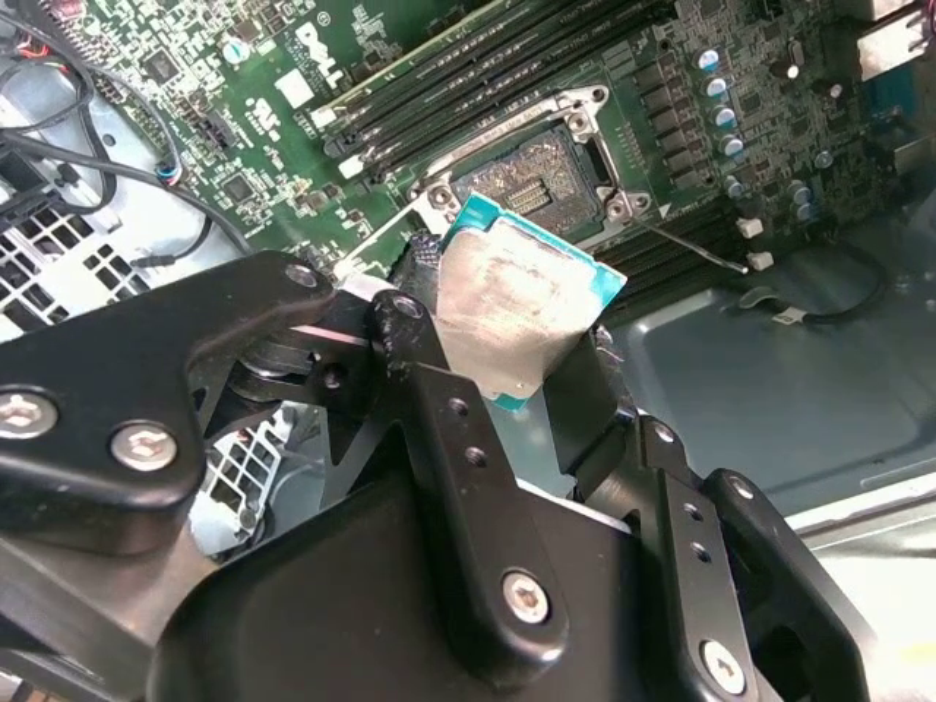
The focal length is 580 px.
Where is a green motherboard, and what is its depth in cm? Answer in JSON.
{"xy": [319, 116], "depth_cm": 24.0}
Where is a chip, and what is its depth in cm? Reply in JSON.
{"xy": [161, 69], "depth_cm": 25.0}
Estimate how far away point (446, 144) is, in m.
0.266
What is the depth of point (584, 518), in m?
0.090
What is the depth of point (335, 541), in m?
0.065
